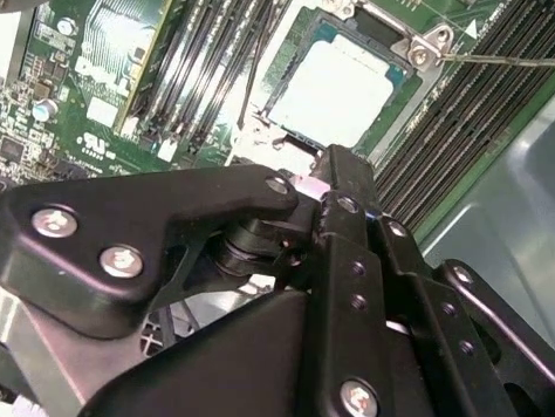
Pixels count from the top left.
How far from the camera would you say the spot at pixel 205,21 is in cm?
20.7 cm
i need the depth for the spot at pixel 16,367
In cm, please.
7.7 cm
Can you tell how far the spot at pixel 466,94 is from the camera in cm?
21.5 cm
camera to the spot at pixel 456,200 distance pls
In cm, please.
24.8 cm
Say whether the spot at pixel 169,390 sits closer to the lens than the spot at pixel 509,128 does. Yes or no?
yes
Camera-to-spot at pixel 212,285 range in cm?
10.8 cm
